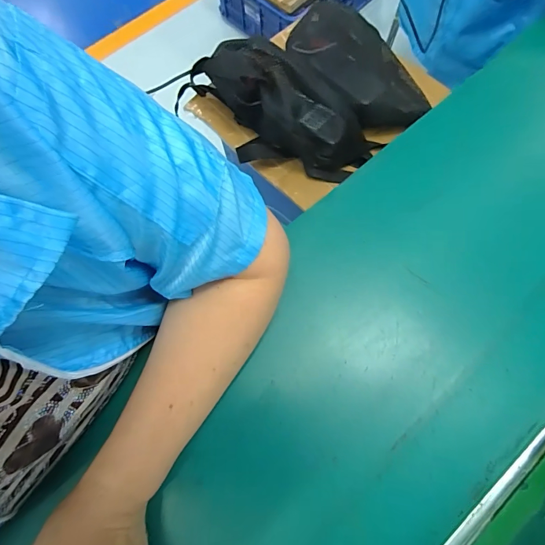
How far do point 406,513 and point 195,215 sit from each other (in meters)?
0.302

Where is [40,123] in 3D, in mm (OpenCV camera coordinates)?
(-99, -64, 160)

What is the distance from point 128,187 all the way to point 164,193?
2.3 centimetres

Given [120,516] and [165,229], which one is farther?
[120,516]

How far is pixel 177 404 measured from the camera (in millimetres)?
297

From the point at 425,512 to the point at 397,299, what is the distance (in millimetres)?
192

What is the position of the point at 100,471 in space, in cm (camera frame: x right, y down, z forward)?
(-12.9, 14.9, 28.2)

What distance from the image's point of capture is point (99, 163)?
18.7cm

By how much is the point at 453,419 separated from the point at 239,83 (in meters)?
0.505

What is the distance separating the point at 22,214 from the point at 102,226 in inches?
1.74

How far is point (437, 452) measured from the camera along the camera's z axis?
13.37 inches

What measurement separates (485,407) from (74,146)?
389mm

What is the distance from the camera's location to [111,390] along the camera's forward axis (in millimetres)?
324

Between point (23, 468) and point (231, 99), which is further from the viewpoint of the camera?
point (231, 99)

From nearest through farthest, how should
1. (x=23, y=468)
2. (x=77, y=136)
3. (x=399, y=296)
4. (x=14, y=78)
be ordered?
(x=14, y=78)
(x=77, y=136)
(x=23, y=468)
(x=399, y=296)

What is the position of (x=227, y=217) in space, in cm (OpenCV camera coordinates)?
(-3.3, -4.0, 27.1)

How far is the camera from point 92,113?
18.1 centimetres

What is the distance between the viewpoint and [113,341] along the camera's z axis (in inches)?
11.44

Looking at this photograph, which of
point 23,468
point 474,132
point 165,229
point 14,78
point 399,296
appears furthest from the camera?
point 474,132

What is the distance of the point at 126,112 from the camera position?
19.6 cm

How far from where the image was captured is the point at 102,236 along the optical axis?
0.203m

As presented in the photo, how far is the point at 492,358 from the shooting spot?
1.226 ft

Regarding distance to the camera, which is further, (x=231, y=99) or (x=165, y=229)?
(x=231, y=99)
